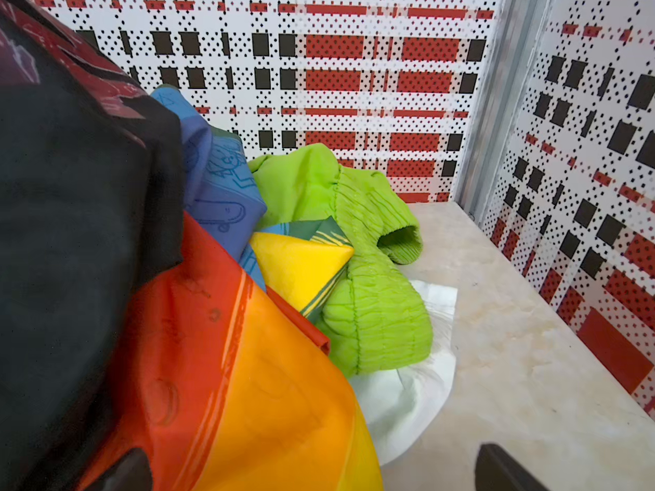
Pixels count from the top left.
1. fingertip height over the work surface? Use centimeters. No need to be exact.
11
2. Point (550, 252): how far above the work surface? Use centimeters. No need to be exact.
0
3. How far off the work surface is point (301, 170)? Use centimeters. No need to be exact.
12
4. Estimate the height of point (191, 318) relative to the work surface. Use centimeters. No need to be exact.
12
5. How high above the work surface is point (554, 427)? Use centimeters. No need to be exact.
0
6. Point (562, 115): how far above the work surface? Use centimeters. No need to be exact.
12
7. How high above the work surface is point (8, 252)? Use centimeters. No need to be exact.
16
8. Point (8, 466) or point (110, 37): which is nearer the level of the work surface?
point (8, 466)
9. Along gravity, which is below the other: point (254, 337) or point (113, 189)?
point (254, 337)
